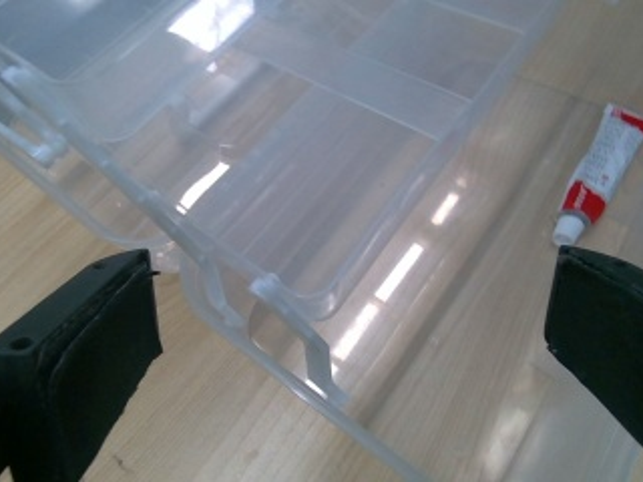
How much distance separates the camera from the spot at pixel [465, 69]?
Approx. 37.4 cm.
The spot at pixel [294, 103] or the spot at pixel [390, 292], which one's closer?
The spot at pixel [390, 292].
So how far away from us is the spot at pixel [83, 252] in this picture?
Approx. 31.9 cm.
Need the closer of the spot at pixel [326, 400] and the spot at pixel [595, 274] to the camera.
The spot at pixel [595, 274].
How far is the spot at pixel [256, 209] from where the picture was taken?
Approx. 32.5 cm.
The spot at pixel [294, 103] is how far from the spot at pixel [83, 252]?
Approx. 20.6 cm.
How far is it from the spot at pixel [256, 209] over to the spot at pixel [326, 400]?
Approx. 14.5 cm.
